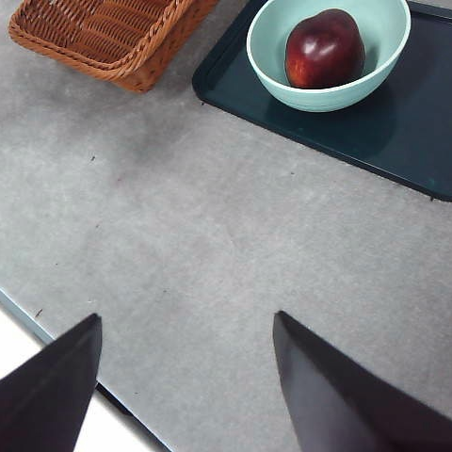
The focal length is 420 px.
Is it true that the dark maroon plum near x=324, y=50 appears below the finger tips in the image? No.
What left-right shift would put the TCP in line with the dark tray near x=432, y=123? Right: 19.1 cm.
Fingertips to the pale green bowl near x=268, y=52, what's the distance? Approx. 31.1 cm.
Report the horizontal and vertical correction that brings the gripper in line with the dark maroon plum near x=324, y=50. Right: 10.5 cm / up: 7.8 cm.
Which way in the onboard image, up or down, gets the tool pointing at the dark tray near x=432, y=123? Up.
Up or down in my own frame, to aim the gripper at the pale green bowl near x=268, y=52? Up.
